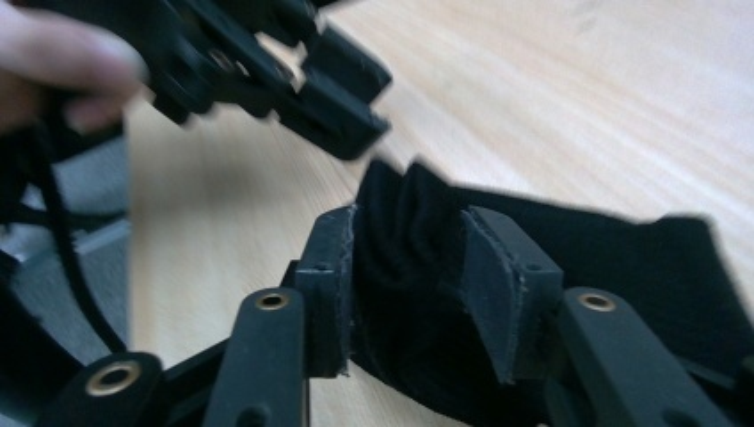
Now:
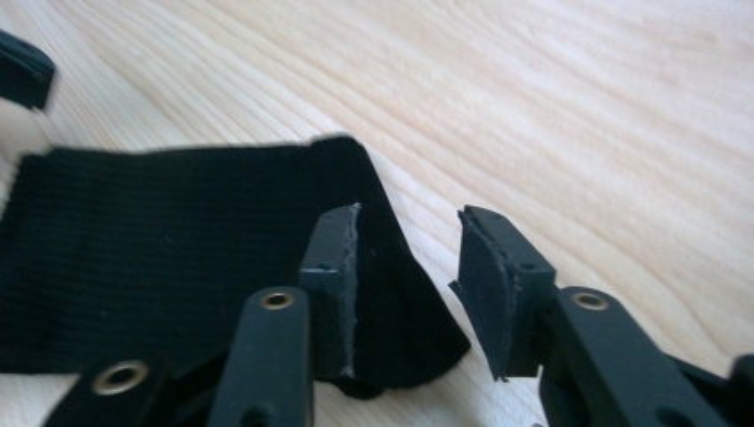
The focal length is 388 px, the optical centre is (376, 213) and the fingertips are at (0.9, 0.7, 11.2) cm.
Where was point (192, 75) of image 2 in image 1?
[510, 105]
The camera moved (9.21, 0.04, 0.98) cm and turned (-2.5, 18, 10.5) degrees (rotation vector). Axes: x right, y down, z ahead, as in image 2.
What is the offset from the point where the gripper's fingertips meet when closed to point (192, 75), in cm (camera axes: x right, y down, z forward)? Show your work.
In image 1: (510, 105)
Lens distortion: small
With the camera's turn undone = (510, 105) rotated by (2.5, -18, -10.5) degrees = (362, 81)
Shift in x = 362 - 192 = 170 px
Pixels from centre = 362 - 376 = -14 px
Depth = (focal length · move right - pixels from centre · move ahead) / shift = (388 · 9.21 - (-14) · 0.98) / 170 = (3573.48 - (-13.72)) / 170 = 3587.2 / 170 = 21.1 cm
Right of the camera = (x - centre x) · depth / focal length = (192 - 376) · 21.1 / 388 = -10.0 cm
Down from the camera = (y - centre y) · depth / focal length = (75 - 213) · 21.1 / 388 = -7.5 cm
From the fingertips = (right, down, depth) - fingertips = (-10.0, -7.5, 21.1) - (0.9, 0.7, 11.2) = (-10.9, -8.2, 9.9) cm
Between the fingers? no
